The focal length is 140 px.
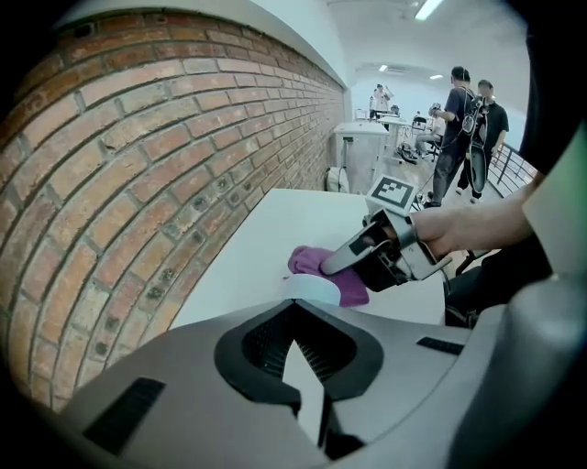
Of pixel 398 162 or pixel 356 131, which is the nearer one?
pixel 356 131

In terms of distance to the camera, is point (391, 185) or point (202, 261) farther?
point (202, 261)

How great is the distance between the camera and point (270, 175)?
58.9cm

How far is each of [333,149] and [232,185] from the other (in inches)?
70.43

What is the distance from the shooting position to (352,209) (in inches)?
17.23

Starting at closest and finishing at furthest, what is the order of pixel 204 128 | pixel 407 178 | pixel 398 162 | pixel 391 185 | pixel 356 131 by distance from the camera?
1. pixel 391 185
2. pixel 204 128
3. pixel 356 131
4. pixel 407 178
5. pixel 398 162

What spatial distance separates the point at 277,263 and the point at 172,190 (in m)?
0.314

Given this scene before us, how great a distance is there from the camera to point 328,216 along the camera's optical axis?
0.437 m

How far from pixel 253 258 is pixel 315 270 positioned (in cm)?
22.6

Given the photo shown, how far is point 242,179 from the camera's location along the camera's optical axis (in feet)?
1.474

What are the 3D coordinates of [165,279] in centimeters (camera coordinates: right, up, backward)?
(-30.6, -11.3, -25.8)

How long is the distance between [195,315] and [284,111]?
92.7 cm

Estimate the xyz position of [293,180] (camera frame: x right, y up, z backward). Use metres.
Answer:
(0.011, 0.324, -0.821)

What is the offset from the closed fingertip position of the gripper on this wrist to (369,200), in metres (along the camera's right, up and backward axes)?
(0.104, 0.102, -0.074)

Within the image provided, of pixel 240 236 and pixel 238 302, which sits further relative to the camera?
pixel 240 236

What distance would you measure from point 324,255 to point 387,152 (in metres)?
3.759

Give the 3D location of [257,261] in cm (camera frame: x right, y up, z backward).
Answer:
(-9.6, -7.8, -37.2)

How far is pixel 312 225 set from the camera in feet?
1.395

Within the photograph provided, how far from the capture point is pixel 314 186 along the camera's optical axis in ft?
3.949

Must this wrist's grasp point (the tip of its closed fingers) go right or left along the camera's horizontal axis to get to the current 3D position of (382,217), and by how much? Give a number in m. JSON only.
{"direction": "right", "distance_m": 0.117}

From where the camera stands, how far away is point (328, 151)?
1.587m

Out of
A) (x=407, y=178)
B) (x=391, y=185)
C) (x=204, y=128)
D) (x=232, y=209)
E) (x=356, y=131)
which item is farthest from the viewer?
(x=407, y=178)

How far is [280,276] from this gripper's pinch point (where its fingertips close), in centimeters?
23.6

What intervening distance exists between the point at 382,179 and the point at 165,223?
1.436 ft

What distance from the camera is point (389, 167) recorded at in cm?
229.2

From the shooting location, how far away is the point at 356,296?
0.614ft

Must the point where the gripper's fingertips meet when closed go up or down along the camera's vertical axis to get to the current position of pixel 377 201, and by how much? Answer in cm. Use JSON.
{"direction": "up", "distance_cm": 9.9}
